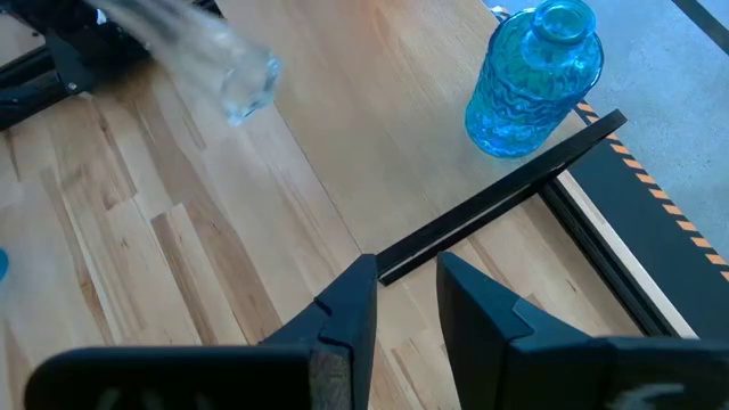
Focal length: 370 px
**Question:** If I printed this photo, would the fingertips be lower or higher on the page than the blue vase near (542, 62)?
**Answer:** Lower

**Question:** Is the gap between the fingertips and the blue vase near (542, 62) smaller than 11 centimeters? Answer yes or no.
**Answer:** No

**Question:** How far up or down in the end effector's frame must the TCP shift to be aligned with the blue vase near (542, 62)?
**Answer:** Up: 5.9 centimeters

